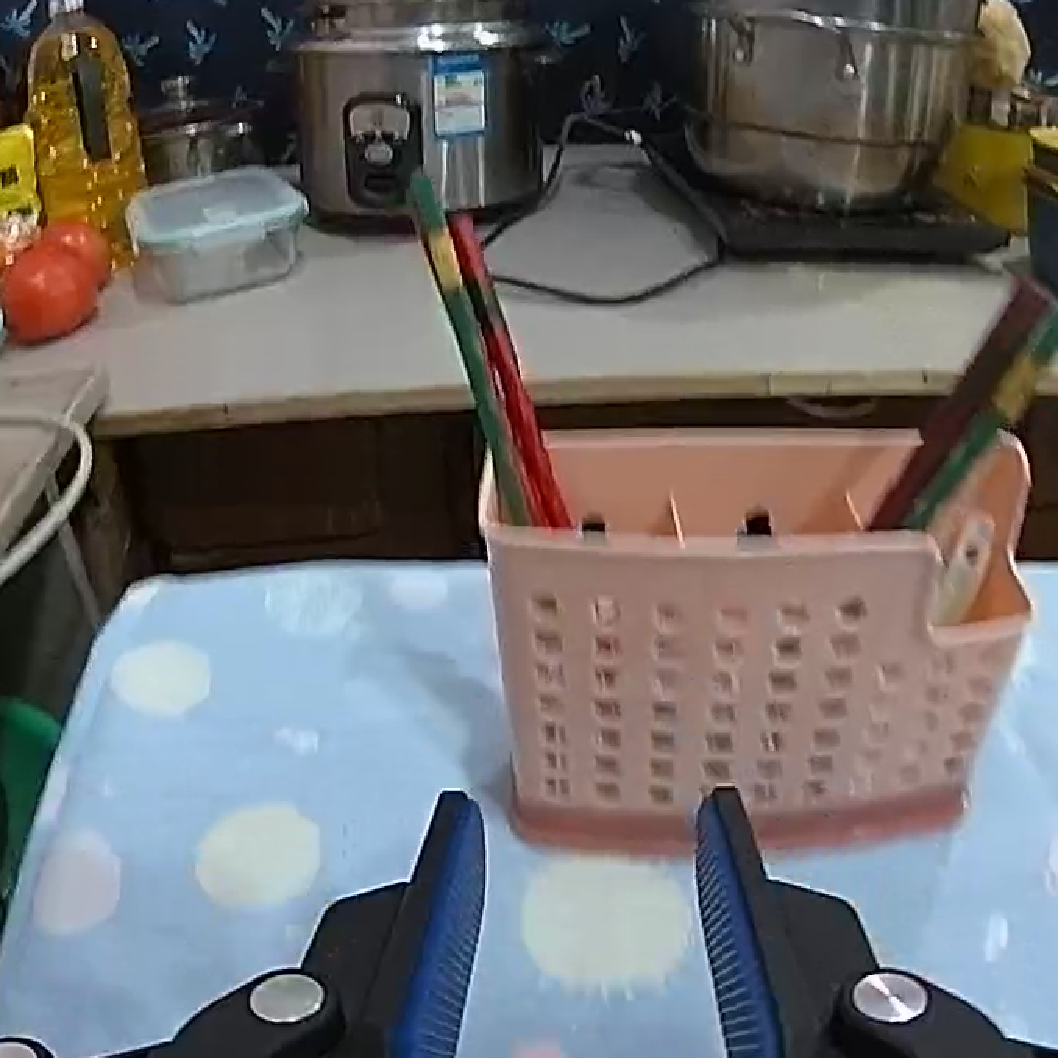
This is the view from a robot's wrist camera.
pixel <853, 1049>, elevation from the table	9.1 inches
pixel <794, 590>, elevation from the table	5.0 inches
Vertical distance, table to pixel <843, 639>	4.2 inches
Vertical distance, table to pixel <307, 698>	0.0 inches
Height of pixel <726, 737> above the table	2.4 inches
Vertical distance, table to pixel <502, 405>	6.3 inches
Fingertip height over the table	7.9 inches
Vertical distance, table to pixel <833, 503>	4.7 inches
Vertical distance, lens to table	12.1 inches
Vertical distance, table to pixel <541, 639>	4.0 inches
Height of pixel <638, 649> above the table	4.1 inches
